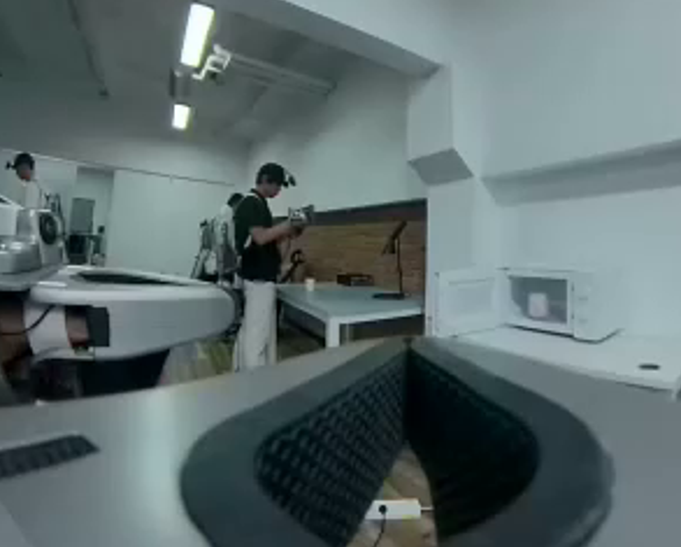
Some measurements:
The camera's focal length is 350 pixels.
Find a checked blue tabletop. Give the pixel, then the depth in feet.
Not visible.
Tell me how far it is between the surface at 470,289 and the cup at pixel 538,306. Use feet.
1.0 ft.
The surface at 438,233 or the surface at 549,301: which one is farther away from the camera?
The surface at 438,233.
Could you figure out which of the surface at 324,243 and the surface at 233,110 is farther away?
The surface at 233,110.
